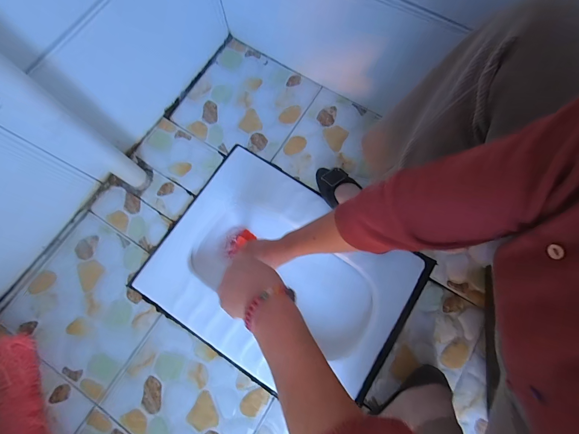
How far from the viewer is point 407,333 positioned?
606 millimetres

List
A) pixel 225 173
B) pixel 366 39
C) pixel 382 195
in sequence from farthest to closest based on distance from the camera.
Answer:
pixel 225 173 → pixel 366 39 → pixel 382 195

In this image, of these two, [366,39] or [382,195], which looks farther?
[366,39]

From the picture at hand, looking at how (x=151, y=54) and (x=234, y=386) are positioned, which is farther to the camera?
(x=151, y=54)

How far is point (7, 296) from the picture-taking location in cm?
63.5

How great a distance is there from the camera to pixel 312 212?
66.2 centimetres

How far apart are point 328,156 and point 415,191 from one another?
431 millimetres

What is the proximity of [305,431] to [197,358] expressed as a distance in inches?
17.70

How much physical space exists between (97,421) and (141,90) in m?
0.921

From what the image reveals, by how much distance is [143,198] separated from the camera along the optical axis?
691mm

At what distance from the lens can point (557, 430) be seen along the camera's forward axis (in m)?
0.214

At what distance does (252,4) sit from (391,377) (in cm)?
87.8

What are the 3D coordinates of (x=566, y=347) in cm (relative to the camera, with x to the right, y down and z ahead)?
(19.1, 9.0, 19.5)

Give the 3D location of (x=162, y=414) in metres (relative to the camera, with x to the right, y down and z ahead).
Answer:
(-0.260, 0.404, 0.580)

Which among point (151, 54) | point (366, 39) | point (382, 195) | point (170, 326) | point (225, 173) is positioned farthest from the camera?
point (151, 54)

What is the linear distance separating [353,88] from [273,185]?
0.310 m

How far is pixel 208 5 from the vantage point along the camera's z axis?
0.712m

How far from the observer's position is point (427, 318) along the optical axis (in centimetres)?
60.8

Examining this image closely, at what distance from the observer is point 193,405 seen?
1.907 feet

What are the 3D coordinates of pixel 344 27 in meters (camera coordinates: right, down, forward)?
(0.108, -0.373, 0.557)

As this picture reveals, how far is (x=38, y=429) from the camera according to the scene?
0.546m

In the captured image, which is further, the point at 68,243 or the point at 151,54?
the point at 151,54

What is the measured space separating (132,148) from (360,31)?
1.941 ft
